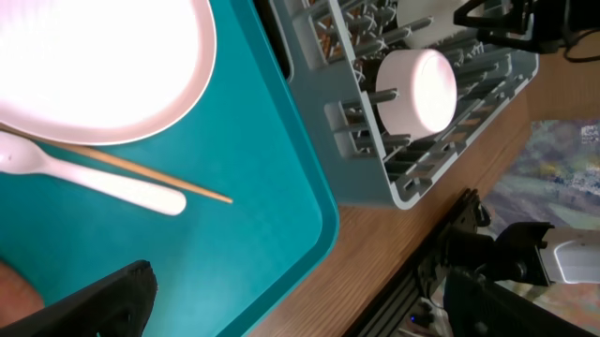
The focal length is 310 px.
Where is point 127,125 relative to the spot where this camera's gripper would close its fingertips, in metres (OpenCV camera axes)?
(-0.138, -0.069, 0.146)

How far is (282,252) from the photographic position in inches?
13.52

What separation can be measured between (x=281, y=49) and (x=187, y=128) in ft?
0.40

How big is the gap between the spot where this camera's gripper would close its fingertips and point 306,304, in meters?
0.31

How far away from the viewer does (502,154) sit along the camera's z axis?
709 mm

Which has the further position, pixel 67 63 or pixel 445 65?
pixel 445 65

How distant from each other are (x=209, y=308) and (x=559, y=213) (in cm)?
100.7

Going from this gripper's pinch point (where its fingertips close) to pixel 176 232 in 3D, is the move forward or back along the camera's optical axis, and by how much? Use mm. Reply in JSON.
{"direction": "forward", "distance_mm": 178}

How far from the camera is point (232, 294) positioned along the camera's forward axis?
30.8cm

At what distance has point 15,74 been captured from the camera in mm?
204

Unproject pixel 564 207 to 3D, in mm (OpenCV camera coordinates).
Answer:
(744, 107, 849)

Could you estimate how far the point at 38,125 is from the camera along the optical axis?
20.5 centimetres

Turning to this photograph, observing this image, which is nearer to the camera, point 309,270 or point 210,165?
point 210,165

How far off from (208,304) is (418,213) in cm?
36.4

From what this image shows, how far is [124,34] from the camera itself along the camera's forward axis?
9.53 inches

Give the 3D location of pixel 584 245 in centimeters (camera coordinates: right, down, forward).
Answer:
(34.2, 9.2, 36.3)

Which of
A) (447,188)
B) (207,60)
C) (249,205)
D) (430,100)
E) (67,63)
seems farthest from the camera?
(447,188)

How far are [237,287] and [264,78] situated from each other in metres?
0.22

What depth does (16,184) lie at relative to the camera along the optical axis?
208 millimetres

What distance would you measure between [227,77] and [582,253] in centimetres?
45.8

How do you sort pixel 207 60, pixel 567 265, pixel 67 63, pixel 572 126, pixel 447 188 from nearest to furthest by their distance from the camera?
pixel 67 63 → pixel 207 60 → pixel 567 265 → pixel 447 188 → pixel 572 126

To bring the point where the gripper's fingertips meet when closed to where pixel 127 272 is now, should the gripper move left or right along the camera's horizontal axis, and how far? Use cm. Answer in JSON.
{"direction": "left", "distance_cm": 4.6}

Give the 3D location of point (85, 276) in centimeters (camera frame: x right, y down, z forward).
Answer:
(-16.7, 8.3, 23.3)

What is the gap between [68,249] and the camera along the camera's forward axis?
0.741ft

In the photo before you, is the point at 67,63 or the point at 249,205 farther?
the point at 249,205

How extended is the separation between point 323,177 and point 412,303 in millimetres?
271

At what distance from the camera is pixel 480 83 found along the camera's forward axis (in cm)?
53.3
